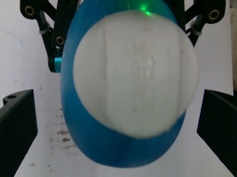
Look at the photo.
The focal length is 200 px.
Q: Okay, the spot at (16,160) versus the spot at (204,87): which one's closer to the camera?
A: spot at (16,160)
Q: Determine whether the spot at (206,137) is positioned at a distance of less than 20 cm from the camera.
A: yes
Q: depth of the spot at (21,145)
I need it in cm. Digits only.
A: 8.4
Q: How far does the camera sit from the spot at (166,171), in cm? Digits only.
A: 28.7
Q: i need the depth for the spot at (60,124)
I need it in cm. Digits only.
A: 28.3
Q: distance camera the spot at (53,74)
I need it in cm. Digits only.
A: 28.8
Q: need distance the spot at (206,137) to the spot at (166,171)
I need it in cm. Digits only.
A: 20.6
